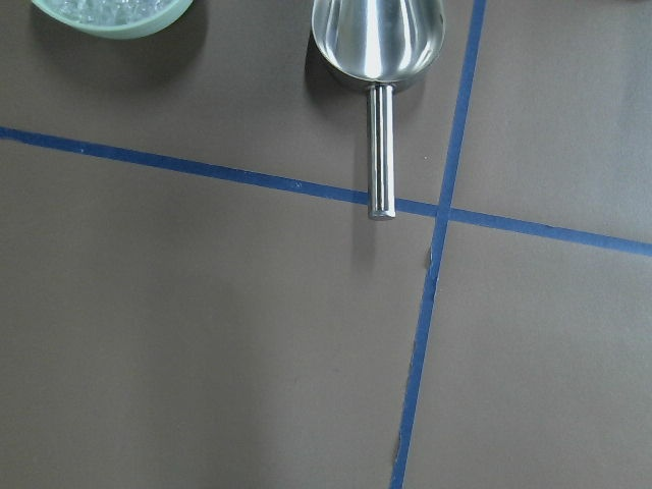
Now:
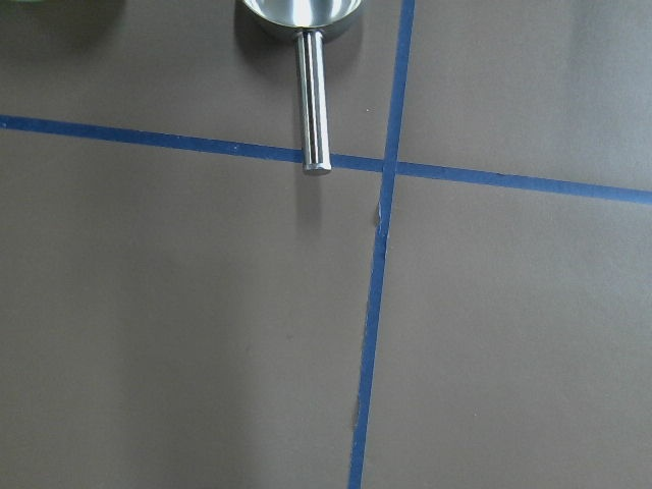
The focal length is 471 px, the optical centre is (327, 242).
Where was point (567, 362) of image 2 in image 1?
[603, 411]
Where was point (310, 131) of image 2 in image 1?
[377, 180]
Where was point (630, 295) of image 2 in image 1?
out of view
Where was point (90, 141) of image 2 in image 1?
[161, 170]
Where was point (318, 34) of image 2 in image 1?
[389, 87]
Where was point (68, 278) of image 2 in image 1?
[131, 300]
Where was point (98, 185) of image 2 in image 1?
[166, 213]
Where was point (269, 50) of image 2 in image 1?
[336, 95]
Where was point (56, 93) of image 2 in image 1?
[133, 123]
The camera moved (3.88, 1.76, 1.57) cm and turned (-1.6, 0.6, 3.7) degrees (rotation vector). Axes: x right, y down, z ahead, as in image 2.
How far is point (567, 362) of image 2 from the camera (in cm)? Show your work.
Same point in image 1: (603, 411)
Lens distortion: small
Without the rotation = (603, 411) rotated by (1.6, -0.6, -3.7) degrees = (604, 378)
Disparity in x = 604 − 567 = 37 px
Pixels from centre = 604 − 327 = 277 px
Depth = (focal length × move right − pixels from centre × move ahead) / disparity = (471 × 3.88 − 277 × 1.57) / 37 = (1827.48 − 434.89) / 37 = 1392.59 / 37 = 37.6 cm
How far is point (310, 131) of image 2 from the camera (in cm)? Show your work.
Same point in image 1: (377, 180)
Lens distortion: small
Without the rotation = (377, 180) rotated by (1.6, -0.6, -3.7) degrees = (368, 164)
Disparity in x = 368 − 310 = 58 px
Pixels from centre = 368 − 327 = 41 px
Depth = (focal length × move right − pixels from centre × move ahead) / disparity = (471 × 3.88 − 41 × 1.57) / 58 = (1827.48 − 64.37) / 58 = 1763.11 / 58 = 30.4 cm
